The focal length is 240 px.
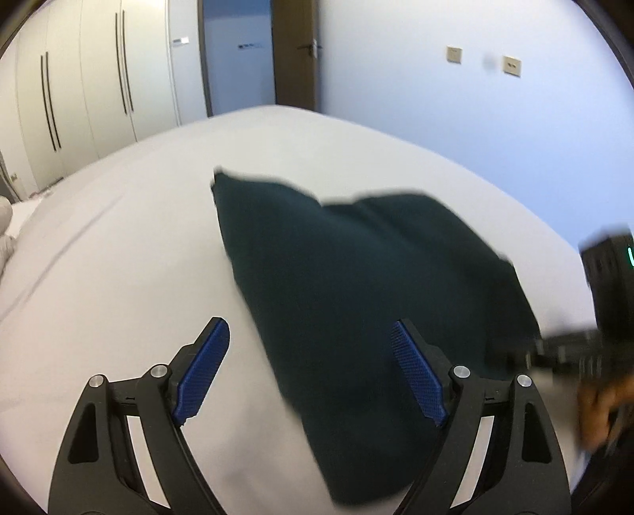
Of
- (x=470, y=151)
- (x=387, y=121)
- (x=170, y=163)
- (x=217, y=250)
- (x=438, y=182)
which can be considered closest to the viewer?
(x=217, y=250)

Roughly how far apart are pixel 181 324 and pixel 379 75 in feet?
6.370

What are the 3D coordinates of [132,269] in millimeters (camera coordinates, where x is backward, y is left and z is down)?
(-218, 196, 15)

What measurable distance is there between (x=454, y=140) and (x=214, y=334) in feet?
5.241

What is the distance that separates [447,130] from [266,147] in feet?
4.255

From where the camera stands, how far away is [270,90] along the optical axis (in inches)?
108.52

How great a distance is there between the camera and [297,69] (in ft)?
6.442

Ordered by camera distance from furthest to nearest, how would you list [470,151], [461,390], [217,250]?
[470,151] > [217,250] > [461,390]

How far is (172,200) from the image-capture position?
0.324 meters

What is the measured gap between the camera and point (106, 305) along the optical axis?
0.181 m

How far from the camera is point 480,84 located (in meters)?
0.844

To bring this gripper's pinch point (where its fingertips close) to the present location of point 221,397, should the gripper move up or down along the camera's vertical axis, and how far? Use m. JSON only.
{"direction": "down", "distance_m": 0.054}

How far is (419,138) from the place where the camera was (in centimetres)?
140.5

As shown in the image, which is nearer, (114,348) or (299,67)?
(114,348)

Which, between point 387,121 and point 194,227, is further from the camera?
point 387,121

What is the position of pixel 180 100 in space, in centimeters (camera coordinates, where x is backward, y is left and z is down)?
(-150.4, 107.5, -128.3)

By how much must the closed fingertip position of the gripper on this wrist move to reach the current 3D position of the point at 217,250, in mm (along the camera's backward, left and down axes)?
(-103, 93, -41)

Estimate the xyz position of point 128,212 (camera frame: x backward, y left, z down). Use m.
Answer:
(-0.313, 0.294, -0.070)

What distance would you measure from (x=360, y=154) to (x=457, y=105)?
3.979 ft

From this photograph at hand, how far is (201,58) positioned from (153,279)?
8.399 ft

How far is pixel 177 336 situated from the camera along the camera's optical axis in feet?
0.530

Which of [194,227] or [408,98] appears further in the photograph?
[408,98]

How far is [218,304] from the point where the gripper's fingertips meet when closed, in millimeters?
91

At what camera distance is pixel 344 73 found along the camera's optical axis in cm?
164.3

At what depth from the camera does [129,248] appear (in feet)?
0.805

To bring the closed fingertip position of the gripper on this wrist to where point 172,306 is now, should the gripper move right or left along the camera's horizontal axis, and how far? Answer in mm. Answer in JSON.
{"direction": "left", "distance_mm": 118}

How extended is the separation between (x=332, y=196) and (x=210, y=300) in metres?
0.190
